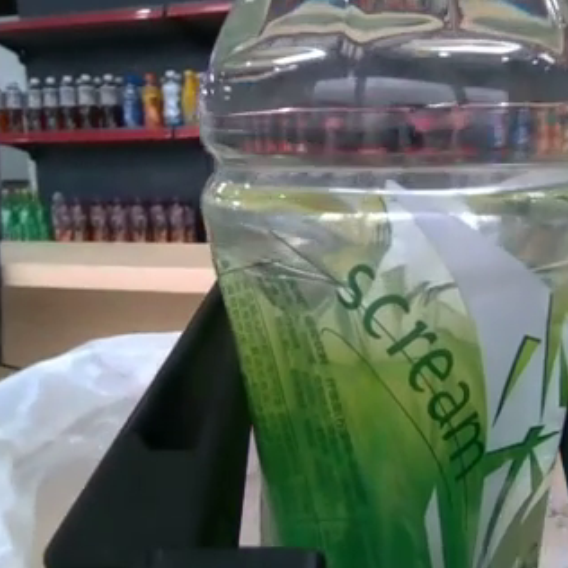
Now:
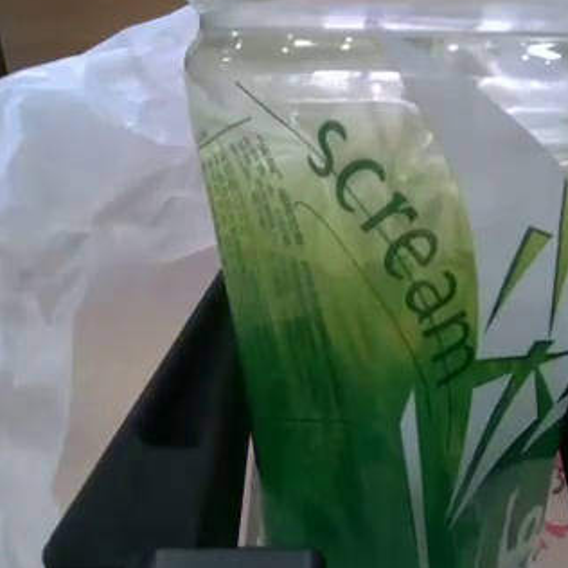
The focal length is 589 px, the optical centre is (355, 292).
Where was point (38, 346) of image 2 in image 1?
[22, 500]
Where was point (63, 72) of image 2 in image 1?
[62, 363]
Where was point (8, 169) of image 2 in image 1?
[27, 408]
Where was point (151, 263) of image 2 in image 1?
[87, 459]
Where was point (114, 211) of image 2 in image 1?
[72, 429]
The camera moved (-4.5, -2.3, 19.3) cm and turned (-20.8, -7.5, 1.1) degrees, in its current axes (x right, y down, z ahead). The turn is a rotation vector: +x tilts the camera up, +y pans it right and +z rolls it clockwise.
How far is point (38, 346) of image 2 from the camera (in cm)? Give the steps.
In image 1: (22, 500)
Lens distortion: small
Corrected for the turn = (22, 500) rotated by (20.8, 7.5, -1.1) degrees = (134, 277)
Shift in x = 134 − 38 = 96 px
Pixels from centre = 134 − 355 = -221 px
Depth = (focal length × move right − pixels from centre × move ahead) ÷ shift = (589 × (-4.5) − (-221) × 19.3) ÷ 96 = (-2650.5 − (-4265.3)) ÷ 96 = 1614.8 ÷ 96 = 16.8 cm
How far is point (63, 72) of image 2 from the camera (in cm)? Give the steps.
In image 1: (62, 363)
Lens distortion: small
Corrected for the turn = (62, 363) rotated by (20.8, 7.5, -1.1) degrees = (148, 152)
Shift in x = 148 − 63 = 85 px
Pixels from centre = 148 − 355 = -207 px
Depth = (focal length × move right − pixels from centre × move ahead) ÷ shift = (589 × (-4.5) − (-207) × 19.3) ÷ 85 = (-2650.5 − (-3995.1)) ÷ 85 = 1344.6 ÷ 85 = 15.8 cm
